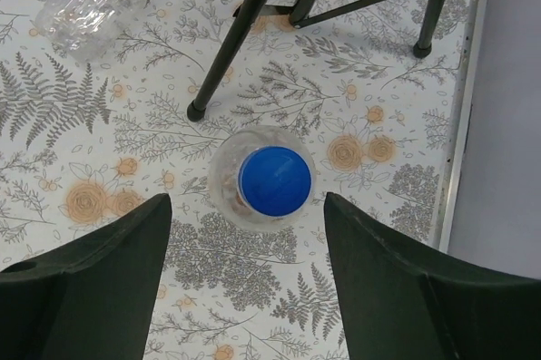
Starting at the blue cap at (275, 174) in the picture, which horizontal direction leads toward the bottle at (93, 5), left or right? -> Left.
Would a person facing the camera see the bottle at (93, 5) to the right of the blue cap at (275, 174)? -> Yes.
